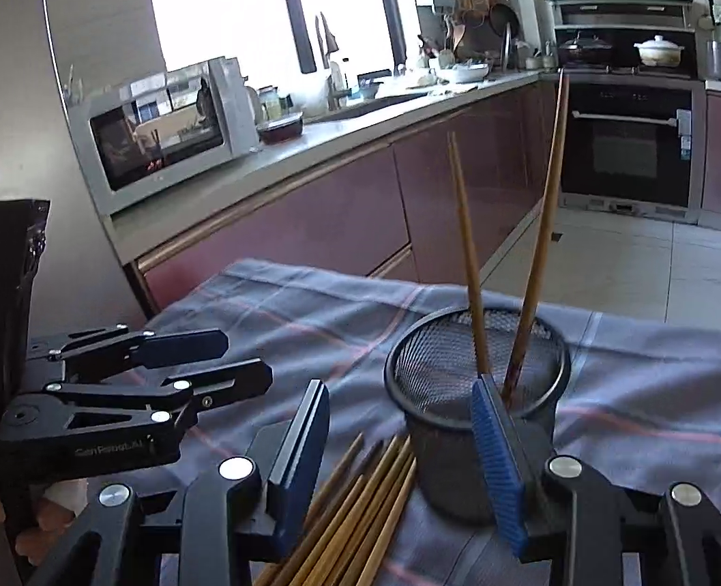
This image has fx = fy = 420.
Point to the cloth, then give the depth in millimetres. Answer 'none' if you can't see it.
(464, 572), 184mm

